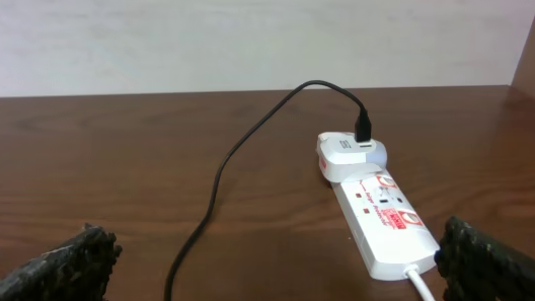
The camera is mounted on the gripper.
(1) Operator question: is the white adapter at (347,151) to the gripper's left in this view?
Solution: No
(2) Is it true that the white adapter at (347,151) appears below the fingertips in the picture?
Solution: No.
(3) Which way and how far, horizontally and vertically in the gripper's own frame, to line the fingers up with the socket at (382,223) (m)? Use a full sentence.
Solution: The alignment correction needed for the socket at (382,223) in the gripper frame is 0.10 metres to the right and 0.13 metres down.
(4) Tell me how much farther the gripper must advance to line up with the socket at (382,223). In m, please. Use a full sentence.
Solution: The forward distance from the fingertips along the gripper's axis to the socket at (382,223) is 0.17 metres.
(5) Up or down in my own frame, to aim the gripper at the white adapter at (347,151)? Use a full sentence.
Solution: To aim directly at the white adapter at (347,151), the end effector must shift, in its own frame, down.
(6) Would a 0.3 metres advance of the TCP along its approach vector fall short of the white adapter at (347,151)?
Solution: No
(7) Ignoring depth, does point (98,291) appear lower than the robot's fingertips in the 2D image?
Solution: Yes.
